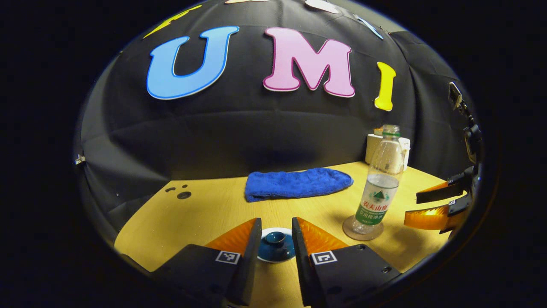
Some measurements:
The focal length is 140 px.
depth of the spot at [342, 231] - 22.3 cm
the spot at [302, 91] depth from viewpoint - 39.5 cm
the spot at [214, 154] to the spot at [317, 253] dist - 46.1 cm
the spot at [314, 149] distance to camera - 52.2 cm
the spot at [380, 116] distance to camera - 50.2 cm
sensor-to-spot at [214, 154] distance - 45.1 cm
